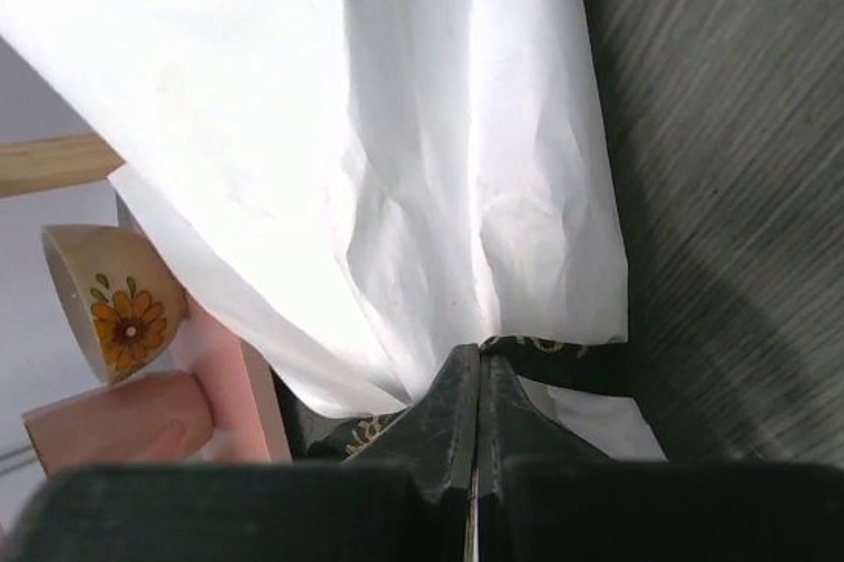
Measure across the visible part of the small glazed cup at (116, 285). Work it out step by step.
Real span: about 9.6 cm
Edges: (89, 226), (151, 361)
Apparent span = sqrt((151 - 89)^2 + (361 - 226)^2) = 149 px
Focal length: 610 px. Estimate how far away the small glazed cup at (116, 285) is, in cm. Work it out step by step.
Depth = focal length * real span / apparent span = 610 * 9.6 / 149 = 39.3 cm
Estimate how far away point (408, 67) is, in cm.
16.2
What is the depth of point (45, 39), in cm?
18.1
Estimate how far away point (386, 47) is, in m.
0.160
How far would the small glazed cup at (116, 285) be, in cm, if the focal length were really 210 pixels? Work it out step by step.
Depth = focal length * real span / apparent span = 210 * 9.6 / 149 = 13.5 cm
